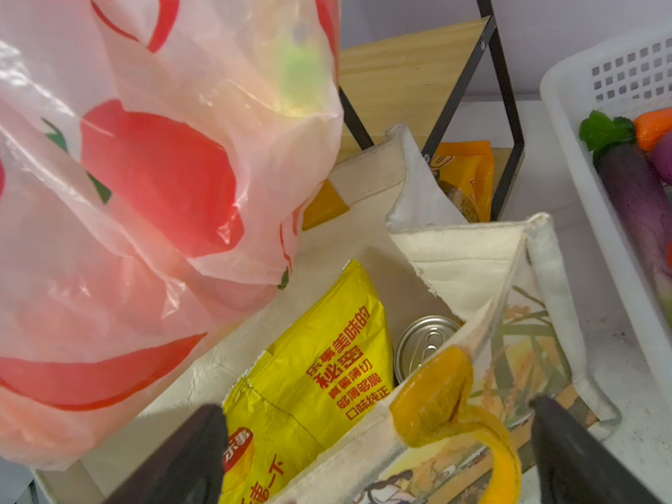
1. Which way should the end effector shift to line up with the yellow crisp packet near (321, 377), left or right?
left
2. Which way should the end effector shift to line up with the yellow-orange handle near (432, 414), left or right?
right
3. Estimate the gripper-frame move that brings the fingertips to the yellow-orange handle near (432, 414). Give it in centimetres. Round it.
right 2 centimetres / down 4 centimetres / forward 3 centimetres
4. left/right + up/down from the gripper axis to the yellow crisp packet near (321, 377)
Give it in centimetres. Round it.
left 3 centimetres / down 11 centimetres
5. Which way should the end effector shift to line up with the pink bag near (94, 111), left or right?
left
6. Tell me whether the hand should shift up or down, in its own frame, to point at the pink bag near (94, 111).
up
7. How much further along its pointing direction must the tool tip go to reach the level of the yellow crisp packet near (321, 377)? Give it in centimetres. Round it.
about 10 centimetres
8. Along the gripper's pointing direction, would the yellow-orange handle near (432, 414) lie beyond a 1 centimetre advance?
yes
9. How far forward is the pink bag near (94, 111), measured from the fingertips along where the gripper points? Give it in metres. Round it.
about 0.04 metres
